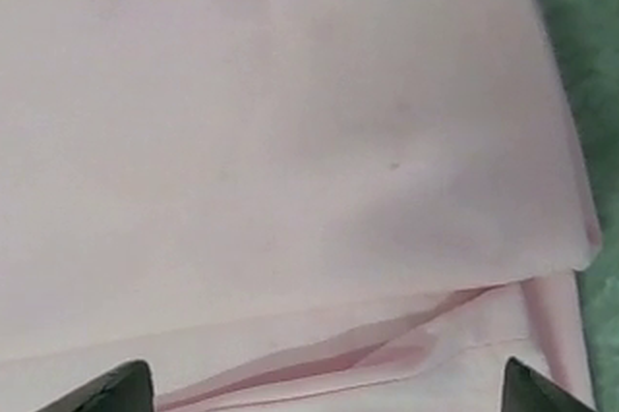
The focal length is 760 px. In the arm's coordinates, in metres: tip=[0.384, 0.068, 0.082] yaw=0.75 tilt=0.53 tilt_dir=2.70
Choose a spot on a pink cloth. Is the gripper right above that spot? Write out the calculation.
Pink cloth: at (221, 118)
Where the gripper would land: (386, 263)
Gap right in the image ≈ -0.045 m
Gap up in the image ≈ 0.039 m
Image right, in the arm's axes = (cos(yaw), sin(yaw)) = (cos(0.75), sin(0.75)) = (0.732, 0.682)
Image up, in the arm's axes = (-sin(yaw), cos(yaw)) = (-0.682, 0.732)
Move = gap right · image right + gap up · image up = -0.045 · (0.732, 0.682) + 0.039 · (-0.682, 0.732) = (-0.060, -0.002) m
Target = tip + move = (0.384, 0.068) + (-0.060, -0.002) = (0.324, 0.066) m
Length of the move = √((-0.060)² + (-0.002)²) = 0.060 m
Lined up (within 0.02 m)? 0.060 ≥ 0.02, so no
